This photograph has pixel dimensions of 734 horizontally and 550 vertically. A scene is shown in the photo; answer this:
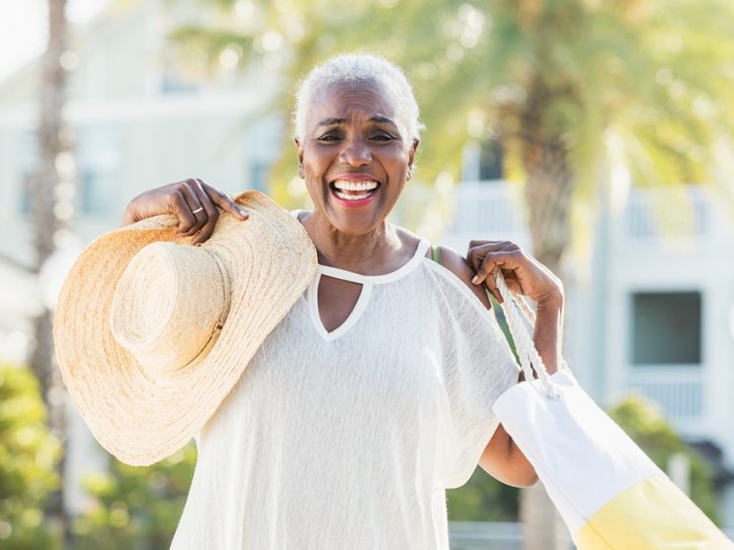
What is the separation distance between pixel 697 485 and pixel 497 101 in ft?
22.4

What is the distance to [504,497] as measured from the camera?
2014 cm

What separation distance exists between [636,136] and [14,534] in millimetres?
6380

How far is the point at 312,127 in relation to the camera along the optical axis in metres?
2.68

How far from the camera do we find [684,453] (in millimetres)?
18422

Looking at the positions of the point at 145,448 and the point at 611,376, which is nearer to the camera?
the point at 145,448

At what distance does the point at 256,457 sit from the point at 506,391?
480 mm

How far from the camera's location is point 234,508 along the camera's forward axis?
2634mm

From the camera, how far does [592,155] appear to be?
1240cm

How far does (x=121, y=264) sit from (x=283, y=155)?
410 inches

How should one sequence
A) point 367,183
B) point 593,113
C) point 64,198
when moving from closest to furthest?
1. point 367,183
2. point 593,113
3. point 64,198

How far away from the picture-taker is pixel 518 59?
493 inches

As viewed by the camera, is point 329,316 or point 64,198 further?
point 64,198

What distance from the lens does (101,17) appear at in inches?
975

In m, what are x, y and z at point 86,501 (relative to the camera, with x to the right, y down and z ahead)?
(-3.58, 2.89, 20.73)

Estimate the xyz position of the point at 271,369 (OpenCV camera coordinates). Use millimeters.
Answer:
(-154, 153, 2615)

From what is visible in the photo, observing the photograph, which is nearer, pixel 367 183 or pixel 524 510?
pixel 367 183

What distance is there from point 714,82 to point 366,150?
1047cm

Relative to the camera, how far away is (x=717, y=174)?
1357 centimetres

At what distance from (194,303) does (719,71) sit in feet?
35.3

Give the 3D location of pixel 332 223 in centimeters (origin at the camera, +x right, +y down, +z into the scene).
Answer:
(-6, -9, 271)

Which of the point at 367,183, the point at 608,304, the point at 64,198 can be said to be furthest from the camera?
the point at 608,304

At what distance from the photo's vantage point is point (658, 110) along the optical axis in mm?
12521
